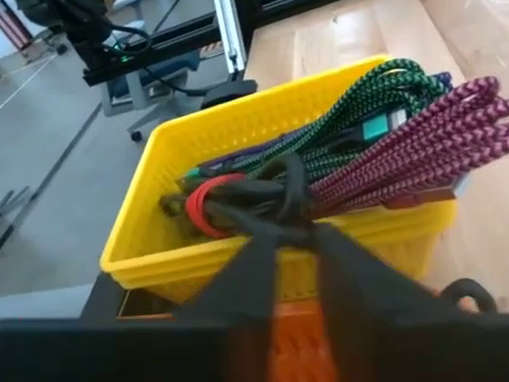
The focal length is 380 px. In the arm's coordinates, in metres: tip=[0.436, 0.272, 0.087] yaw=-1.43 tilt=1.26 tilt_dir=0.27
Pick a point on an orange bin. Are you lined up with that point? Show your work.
Orange bin: pixel (291, 324)
Where the gripper would land, going straight down: (365, 370)
Offset right in the image ≈ -0.012 m
Offset up in the image ≈ -0.009 m (measured in the arm's xy plane; from this camera angle, the point appears above the landing spot)
Image right, in the arm's axes = (cos(yaw), sin(yaw)) = (cos(-1.43), sin(-1.43)) = (0.140, -0.990)
Image up, in the arm's axes = (-sin(yaw), cos(yaw)) = (0.990, 0.140)
Move = offset right × image right + offset up × image up = -0.012 × (0.140, -0.990) + (-0.009) × (0.990, 0.140) = (-0.011, 0.011) m
Target = tip + move = (0.436, 0.272) + (-0.011, 0.011) = (0.425, 0.283) m
Length of the move = √((-0.011)² + 0.011²) = 0.016 m
Lined up (within 0.02 m)? 0.016 < 0.02, so yes
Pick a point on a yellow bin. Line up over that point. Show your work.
Yellow bin: pixel (242, 119)
Where the gripper would land, going straight down: (365, 370)
Offset right in the image ≈ -0.034 m
Offset up in the image ≈ 0.123 m
Image right, in the arm's axes = (cos(yaw), sin(yaw)) = (cos(-1.43), sin(-1.43)) = (0.140, -0.990)
Image up, in the arm's axes = (-sin(yaw), cos(yaw)) = (0.990, 0.140)
Move = offset right × image right + offset up × image up = -0.034 × (0.140, -0.990) + 0.123 × (0.990, 0.140) = (0.117, 0.051) m
Target = tip + move = (0.436, 0.272) + (0.117, 0.051) = (0.553, 0.323) m
Length of the move = √(0.117² + 0.051²) = 0.128 m
Lined up already (within 0.02 m)? 0.128 ≥ 0.02, so no
